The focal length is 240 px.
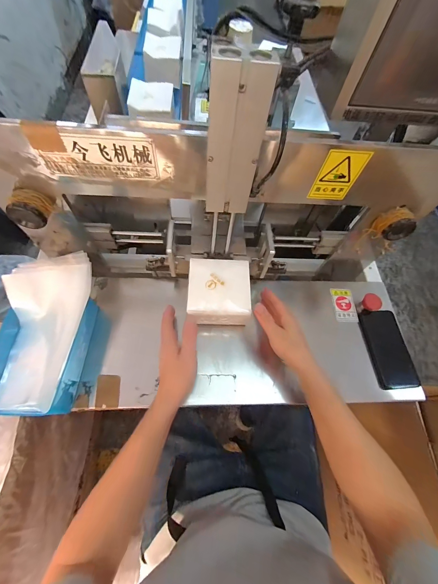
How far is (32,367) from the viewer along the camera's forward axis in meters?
0.419

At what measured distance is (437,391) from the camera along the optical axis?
0.719 metres

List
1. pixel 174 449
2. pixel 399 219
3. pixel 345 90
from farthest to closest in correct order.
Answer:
1. pixel 174 449
2. pixel 399 219
3. pixel 345 90

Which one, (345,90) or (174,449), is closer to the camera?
(345,90)

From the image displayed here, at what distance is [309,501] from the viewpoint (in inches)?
20.99

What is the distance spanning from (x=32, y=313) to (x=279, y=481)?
62.5cm

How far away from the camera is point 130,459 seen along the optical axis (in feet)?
1.108

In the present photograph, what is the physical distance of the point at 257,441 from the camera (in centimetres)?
60.0

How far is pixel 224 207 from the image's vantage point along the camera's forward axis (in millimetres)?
369

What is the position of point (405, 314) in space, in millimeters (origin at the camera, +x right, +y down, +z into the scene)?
(1100, 136, 1441)

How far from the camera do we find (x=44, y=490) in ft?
1.568

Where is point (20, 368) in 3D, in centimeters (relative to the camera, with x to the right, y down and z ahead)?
(-33.9, 13.1, 41.7)

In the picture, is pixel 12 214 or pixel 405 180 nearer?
pixel 12 214

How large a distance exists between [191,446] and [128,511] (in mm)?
245

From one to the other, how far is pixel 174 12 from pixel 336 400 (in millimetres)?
1385

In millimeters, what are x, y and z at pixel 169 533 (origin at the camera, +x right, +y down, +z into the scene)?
(-88, 431, 435)

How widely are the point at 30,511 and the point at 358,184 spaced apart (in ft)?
4.167

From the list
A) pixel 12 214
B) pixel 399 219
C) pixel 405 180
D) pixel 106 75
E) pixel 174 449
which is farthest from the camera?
pixel 405 180

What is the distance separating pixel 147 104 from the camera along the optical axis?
2.207 feet

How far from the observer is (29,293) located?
1.363 feet

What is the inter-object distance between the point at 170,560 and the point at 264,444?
0.315 meters

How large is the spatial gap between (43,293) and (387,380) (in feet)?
2.262

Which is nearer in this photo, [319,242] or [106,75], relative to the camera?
[319,242]
